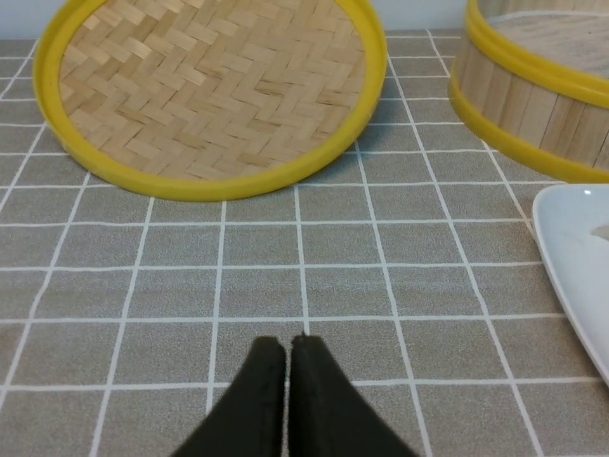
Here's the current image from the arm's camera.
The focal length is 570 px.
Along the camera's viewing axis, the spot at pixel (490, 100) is 42.0 centimeters out.
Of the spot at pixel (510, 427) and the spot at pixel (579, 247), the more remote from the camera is the spot at pixel (579, 247).
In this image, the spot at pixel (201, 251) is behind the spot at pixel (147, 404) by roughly 7.7 centimeters.
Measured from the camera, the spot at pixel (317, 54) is 45.2 centimeters away.
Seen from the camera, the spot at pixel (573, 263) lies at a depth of 32.7 centimeters.
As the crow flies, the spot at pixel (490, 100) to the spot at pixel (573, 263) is 14.5 centimeters.
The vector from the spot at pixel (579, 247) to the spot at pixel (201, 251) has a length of 21.7 centimeters.
